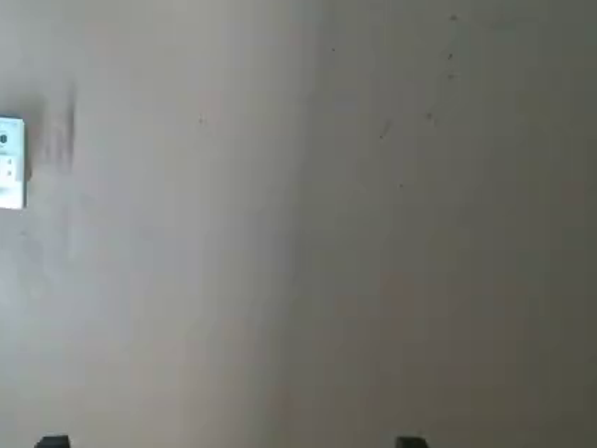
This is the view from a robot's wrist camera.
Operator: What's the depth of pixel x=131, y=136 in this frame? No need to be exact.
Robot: 591 millimeters.
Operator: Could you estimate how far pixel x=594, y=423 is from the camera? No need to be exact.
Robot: 605 millimeters.
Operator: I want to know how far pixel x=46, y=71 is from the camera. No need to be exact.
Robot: 588 millimeters.
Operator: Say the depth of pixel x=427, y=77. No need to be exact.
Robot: 574 millimeters.
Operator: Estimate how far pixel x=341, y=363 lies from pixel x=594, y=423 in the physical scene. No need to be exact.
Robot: 284 millimeters.
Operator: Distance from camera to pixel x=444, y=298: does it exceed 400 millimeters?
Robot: Yes.
